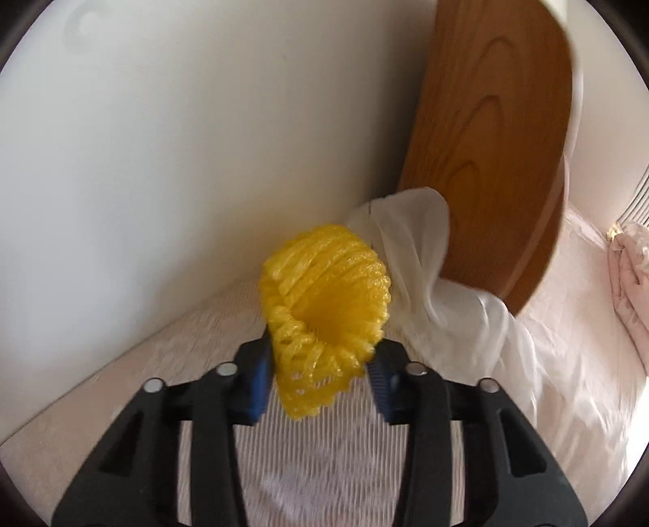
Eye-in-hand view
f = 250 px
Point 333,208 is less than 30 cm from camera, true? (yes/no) Yes
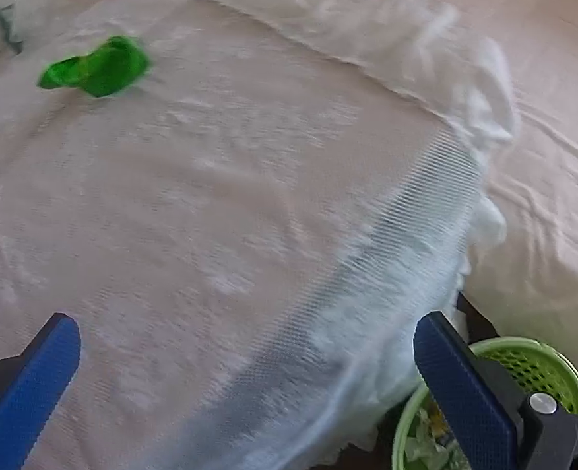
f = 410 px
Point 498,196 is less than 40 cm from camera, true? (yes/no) No
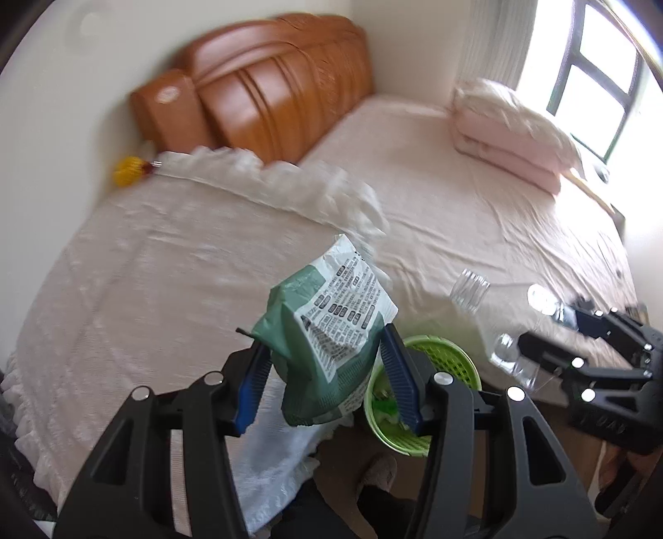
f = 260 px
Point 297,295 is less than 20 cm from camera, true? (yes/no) Yes
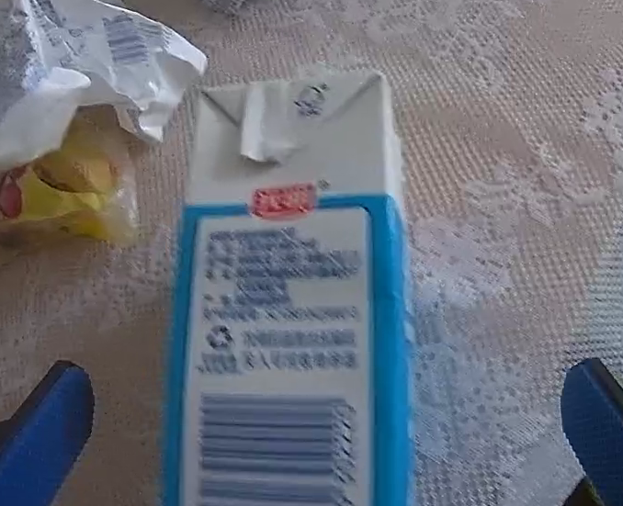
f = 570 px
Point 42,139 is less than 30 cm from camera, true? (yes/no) Yes
